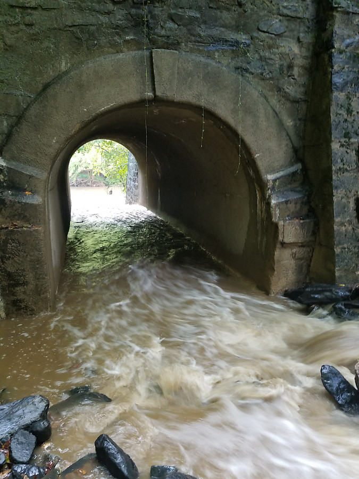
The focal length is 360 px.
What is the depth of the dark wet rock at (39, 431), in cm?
196.9
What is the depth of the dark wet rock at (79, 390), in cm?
255.7
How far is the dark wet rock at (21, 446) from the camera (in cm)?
185.1
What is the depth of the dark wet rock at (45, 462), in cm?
186.3
